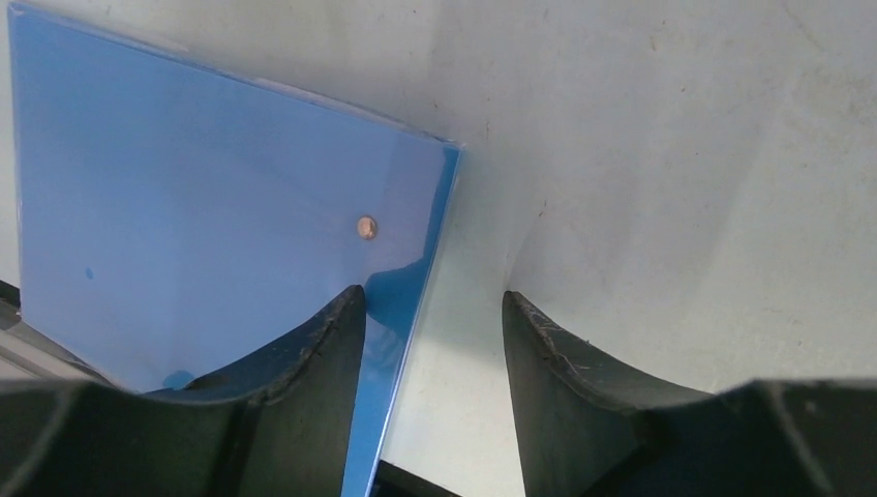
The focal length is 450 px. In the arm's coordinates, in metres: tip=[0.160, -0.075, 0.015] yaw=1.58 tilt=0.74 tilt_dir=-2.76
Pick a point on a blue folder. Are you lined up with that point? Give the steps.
Blue folder: at (205, 176)
Where the gripper would land if lowered straight down: (447, 292)
Gap right in the picture ~ -0.104 m
Gap up in the picture ~ 0.041 m
Picture right, in the arm's axes = (cos(yaw), sin(yaw)) = (cos(1.58), sin(1.58)) = (-0.009, 1.000)
Picture up, in the arm's axes = (-sin(yaw), cos(yaw)) = (-1.000, -0.009)
Move = gap right * picture right + gap up * picture up = -0.104 * (-0.009, 1.000) + 0.041 * (-1.000, -0.009) = (-0.040, -0.104) m
Goal = tip + move = (0.160, -0.075) + (-0.040, -0.104) = (0.120, -0.179) m
Distance to move = sqrt((-0.040)**2 + (-0.104)**2) = 0.111 m
Lined up (within 0.02 m)? 0.111 >= 0.02, so no
